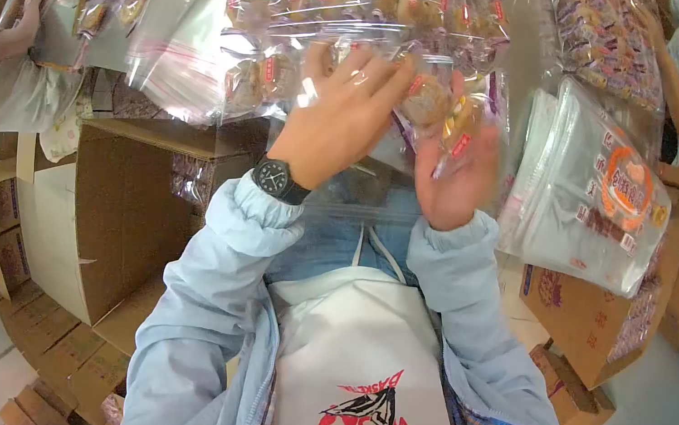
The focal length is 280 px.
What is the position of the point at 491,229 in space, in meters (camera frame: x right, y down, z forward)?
(0.161, 0.016, 0.265)

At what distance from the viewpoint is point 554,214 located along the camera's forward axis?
301 mm

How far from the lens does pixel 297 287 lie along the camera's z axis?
1.439 ft

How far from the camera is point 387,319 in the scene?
0.34 m

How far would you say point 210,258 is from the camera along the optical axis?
9.96 inches

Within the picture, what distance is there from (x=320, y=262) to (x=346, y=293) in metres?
0.08

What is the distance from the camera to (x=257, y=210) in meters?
0.24

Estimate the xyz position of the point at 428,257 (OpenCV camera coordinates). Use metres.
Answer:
(0.093, 0.046, 0.278)

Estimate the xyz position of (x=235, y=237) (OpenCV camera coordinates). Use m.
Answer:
(-0.095, 0.023, 0.244)

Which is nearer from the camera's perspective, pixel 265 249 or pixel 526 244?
pixel 265 249

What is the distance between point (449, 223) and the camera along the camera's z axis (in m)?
0.26

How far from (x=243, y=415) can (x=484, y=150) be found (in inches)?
11.69

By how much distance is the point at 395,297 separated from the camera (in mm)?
371

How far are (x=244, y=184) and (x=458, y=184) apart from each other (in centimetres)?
19.6

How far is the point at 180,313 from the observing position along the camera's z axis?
23.7 centimetres

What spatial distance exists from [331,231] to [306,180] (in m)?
0.21

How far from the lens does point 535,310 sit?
0.88m

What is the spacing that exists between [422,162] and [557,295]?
2.990 feet

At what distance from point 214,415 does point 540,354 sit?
159.7cm
